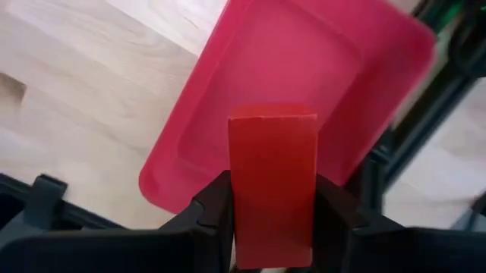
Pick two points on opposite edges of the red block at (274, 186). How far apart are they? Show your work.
Physical size ≈ 2.8 cm
Endpoints: (232, 188), (314, 185)
Size in pixels = √((314 - 232)² + (188 - 185)²) = 82 px
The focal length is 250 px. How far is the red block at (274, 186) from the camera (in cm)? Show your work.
Distance from the camera = focal length × physical size / size in pixels = 250 × 2.8 / 82 = 8.5 cm
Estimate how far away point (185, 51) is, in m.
0.204
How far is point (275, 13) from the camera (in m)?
0.197
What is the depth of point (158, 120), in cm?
22.0
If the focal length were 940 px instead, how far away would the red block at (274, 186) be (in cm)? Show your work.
Distance from the camera = focal length × physical size / size in pixels = 940 × 2.8 / 82 = 32.1 cm
